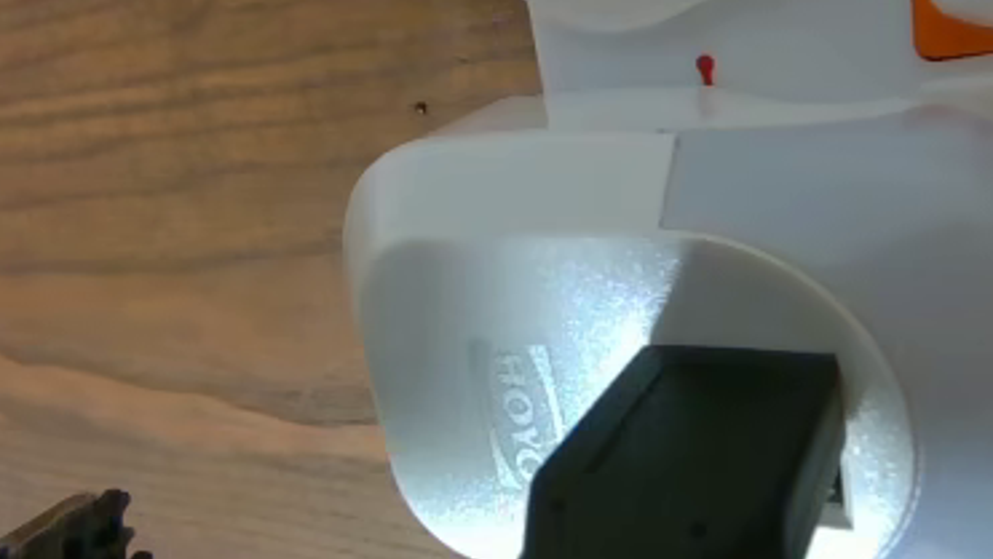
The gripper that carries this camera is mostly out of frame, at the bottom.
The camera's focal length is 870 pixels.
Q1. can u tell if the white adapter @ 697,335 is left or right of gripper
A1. Confirmed: right.

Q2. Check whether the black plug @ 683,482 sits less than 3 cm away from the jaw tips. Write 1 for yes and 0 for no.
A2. 0

